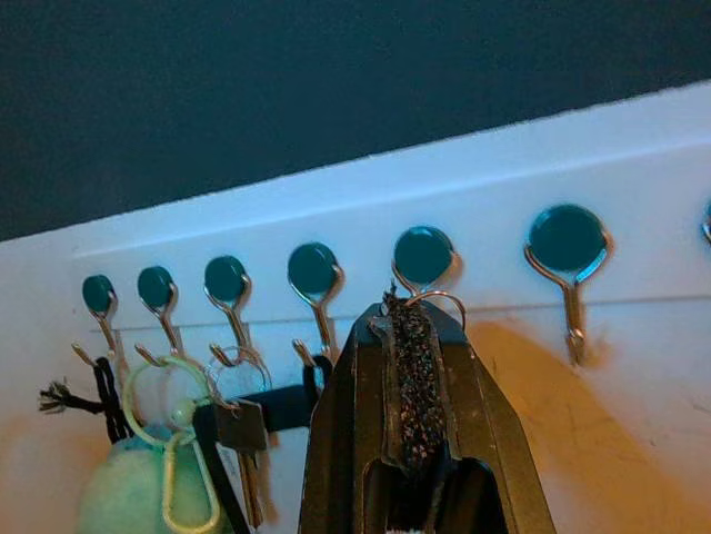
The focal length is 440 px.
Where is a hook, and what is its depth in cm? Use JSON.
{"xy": [421, 268], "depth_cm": 14.1}
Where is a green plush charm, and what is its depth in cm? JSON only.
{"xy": [139, 491], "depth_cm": 18.2}
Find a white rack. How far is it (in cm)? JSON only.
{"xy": [622, 168], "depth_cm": 11.6}
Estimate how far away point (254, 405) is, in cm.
17.2
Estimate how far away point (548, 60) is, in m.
0.123
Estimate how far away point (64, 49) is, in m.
0.209
